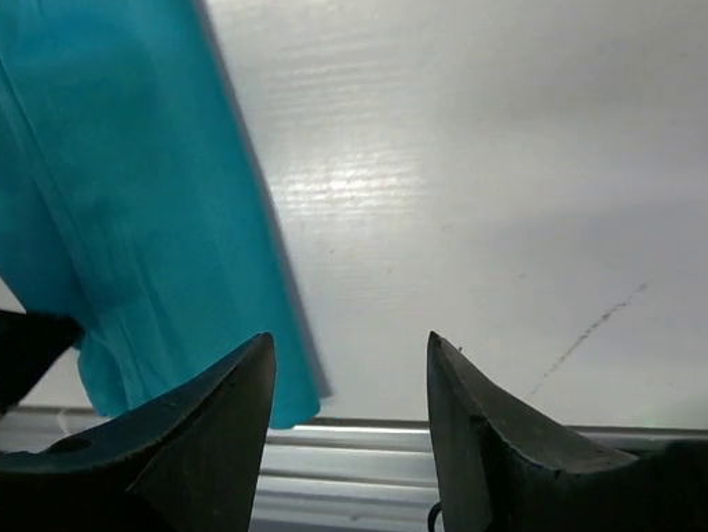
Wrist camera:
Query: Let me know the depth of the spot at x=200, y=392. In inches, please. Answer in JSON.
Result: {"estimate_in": 3.9}
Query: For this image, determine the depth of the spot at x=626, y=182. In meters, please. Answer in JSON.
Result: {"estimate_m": 0.227}
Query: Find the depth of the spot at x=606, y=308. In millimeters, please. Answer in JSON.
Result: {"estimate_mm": 253}
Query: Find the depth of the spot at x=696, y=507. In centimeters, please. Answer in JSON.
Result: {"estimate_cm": 3.1}
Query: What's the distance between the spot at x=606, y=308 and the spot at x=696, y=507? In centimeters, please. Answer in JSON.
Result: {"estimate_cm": 24.3}
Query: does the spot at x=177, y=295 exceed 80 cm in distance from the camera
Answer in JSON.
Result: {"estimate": false}
